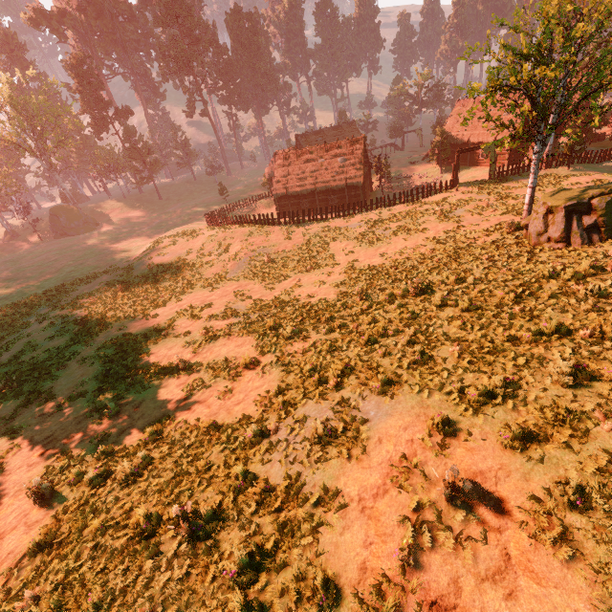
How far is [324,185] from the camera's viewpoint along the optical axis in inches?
1548

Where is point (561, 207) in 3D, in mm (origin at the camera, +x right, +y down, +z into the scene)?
(11226, -4344, 13430)

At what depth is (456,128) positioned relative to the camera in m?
43.9

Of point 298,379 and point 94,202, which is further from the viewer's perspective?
point 94,202

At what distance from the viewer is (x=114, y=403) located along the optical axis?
12.8 meters

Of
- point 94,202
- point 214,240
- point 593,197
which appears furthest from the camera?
point 94,202

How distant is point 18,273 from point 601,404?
52.4m

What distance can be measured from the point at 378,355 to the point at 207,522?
6.36m

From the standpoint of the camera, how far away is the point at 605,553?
416cm

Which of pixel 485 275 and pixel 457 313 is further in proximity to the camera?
pixel 485 275

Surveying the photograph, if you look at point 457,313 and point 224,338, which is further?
point 224,338

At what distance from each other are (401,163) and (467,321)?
54.0 metres

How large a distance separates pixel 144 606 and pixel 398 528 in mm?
4619

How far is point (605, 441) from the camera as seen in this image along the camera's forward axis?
5.40m

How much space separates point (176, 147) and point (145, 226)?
26.7 m

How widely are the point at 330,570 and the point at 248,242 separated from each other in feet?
84.9

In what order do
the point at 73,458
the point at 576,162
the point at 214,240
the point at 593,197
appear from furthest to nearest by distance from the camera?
the point at 576,162 → the point at 214,240 → the point at 593,197 → the point at 73,458

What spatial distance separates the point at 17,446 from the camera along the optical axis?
37.7ft

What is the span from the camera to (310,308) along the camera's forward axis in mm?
16344

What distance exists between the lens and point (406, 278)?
640 inches

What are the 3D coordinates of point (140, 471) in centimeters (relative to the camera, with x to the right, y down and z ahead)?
(-471, 471, 868)

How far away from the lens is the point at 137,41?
68625 millimetres

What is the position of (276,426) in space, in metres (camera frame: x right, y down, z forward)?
(-0.84, 3.45, 8.80)
